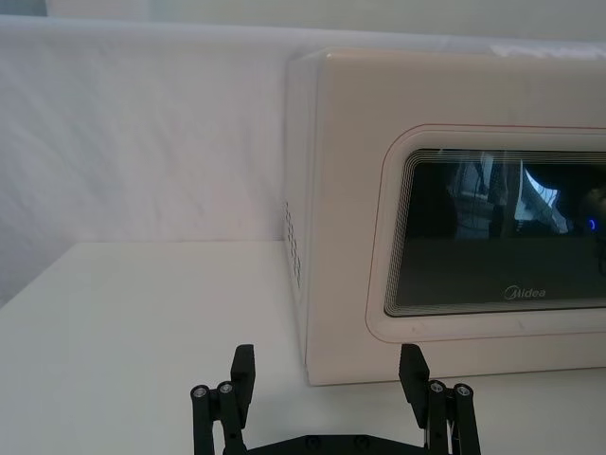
Between the surface at x=187, y=175 and the surface at x=509, y=230, which is at greater depth?
Answer: The surface at x=187, y=175.
Which is farther from the spot the photo was taken from, the surface at x=442, y=97 or the surface at x=540, y=339?
Answer: The surface at x=540, y=339.
Is the surface at x=57, y=128 in excess of 30cm from the lens? (Y/N)
Answer: Y.
What's farther from the viewpoint: the surface at x=393, y=367 or the surface at x=122, y=109?
Answer: The surface at x=122, y=109.
The surface at x=442, y=97 is how far from the surface at x=393, y=367, in cm?
Answer: 20.3cm.
